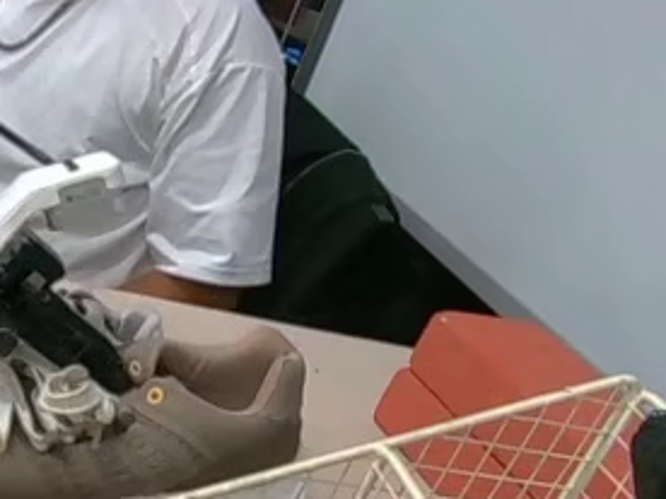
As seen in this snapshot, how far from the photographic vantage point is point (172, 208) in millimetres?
891

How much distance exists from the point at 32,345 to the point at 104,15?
545 mm

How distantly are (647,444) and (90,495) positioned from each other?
355 millimetres

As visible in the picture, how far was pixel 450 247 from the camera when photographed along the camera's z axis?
115.5 centimetres

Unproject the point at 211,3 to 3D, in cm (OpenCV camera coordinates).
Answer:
(-11.7, -22.7, 90.2)

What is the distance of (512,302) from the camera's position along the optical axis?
106.3 centimetres

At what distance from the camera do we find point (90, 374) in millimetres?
434

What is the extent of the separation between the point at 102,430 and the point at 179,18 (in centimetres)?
55.6

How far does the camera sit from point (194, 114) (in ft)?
2.92

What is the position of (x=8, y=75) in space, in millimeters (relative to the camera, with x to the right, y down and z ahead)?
(-323, -171, 923)

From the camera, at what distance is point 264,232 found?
2.955 feet

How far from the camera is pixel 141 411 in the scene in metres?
0.44

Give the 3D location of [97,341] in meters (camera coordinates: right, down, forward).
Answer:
(-0.113, 0.044, 0.438)

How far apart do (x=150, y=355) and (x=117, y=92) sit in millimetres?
481

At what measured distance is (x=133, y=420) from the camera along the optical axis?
43.7 centimetres

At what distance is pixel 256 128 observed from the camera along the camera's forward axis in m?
0.90

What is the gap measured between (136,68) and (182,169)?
0.10 metres
